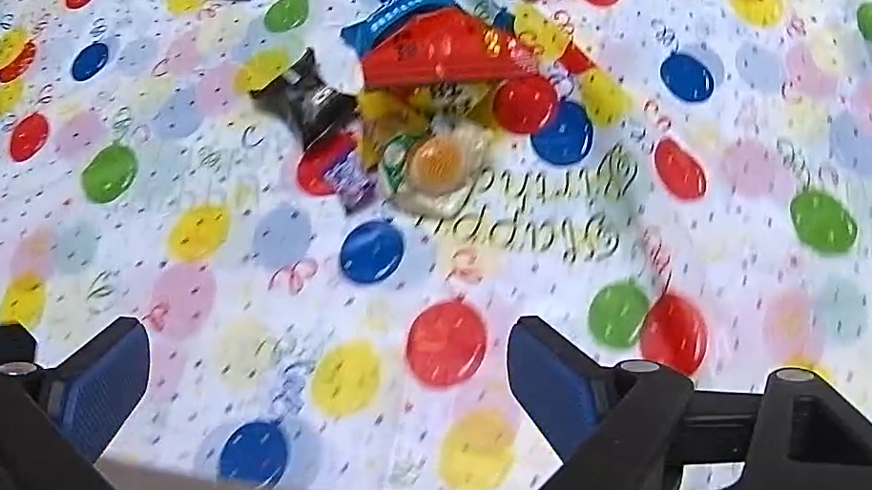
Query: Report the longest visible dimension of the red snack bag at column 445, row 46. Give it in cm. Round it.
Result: 9 cm.
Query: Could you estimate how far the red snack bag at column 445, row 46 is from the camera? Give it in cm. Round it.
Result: 41 cm.
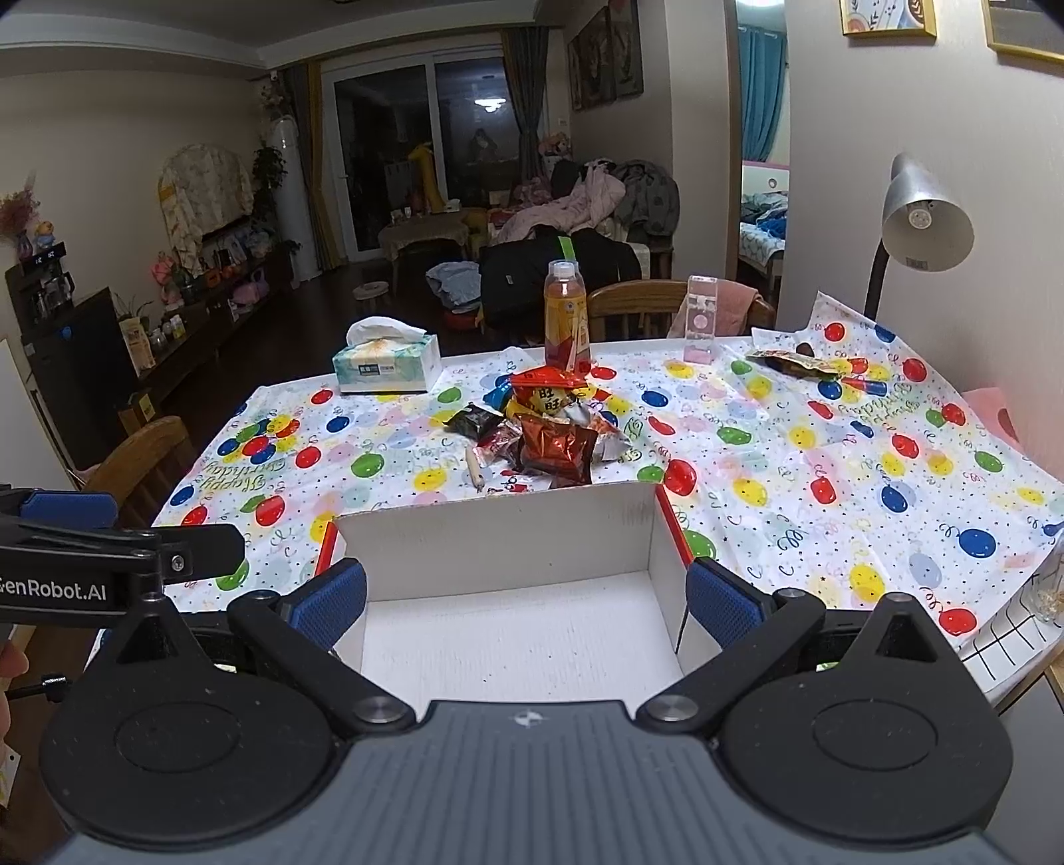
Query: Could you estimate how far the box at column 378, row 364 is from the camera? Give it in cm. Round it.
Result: 75 cm.
